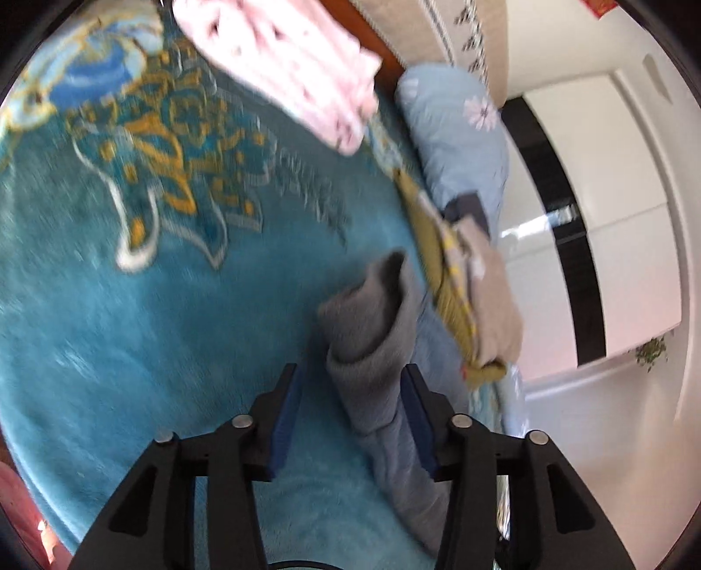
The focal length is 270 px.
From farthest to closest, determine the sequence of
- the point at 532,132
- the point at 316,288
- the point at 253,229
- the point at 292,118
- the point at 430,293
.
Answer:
the point at 532,132
the point at 430,293
the point at 292,118
the point at 316,288
the point at 253,229

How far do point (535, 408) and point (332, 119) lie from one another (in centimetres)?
390.4

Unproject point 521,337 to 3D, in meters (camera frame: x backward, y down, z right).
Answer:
(-0.587, 0.093, 0.444)

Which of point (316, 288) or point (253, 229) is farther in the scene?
point (316, 288)

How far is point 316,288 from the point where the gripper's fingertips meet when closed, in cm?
7.2

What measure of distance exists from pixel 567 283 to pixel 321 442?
2.04 m

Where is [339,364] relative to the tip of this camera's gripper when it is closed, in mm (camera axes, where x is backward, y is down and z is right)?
(-6, -3, -4)

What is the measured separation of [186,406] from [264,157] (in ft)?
0.56

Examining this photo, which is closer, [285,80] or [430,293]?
[285,80]

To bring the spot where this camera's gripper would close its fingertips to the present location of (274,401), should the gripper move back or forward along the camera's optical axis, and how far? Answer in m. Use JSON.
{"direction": "back", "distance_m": 0.043}

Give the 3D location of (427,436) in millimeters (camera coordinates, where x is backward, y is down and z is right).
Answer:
(-77, 44, 25)

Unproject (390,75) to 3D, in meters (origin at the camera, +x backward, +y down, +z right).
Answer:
(-0.641, -0.738, 0.135)

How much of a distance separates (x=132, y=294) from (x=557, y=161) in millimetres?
2101

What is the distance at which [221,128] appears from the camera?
0.467ft

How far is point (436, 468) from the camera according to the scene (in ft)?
0.21

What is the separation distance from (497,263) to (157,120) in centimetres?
68.8

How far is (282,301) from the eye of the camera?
15.4cm

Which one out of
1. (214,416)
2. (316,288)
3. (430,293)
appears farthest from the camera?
(430,293)

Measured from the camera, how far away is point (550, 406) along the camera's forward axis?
8.543 ft

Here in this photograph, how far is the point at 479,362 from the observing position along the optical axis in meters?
0.38

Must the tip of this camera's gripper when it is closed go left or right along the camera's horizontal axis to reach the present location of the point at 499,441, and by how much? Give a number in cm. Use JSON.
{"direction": "right", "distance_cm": 4.9}

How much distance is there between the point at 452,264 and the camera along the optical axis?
39.5cm

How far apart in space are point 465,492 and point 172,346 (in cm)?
11.2

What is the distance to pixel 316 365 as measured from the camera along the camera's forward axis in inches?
6.36

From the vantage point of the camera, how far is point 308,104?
0.737 ft

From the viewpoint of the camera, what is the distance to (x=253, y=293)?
137mm

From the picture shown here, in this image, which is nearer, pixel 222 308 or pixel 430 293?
pixel 222 308
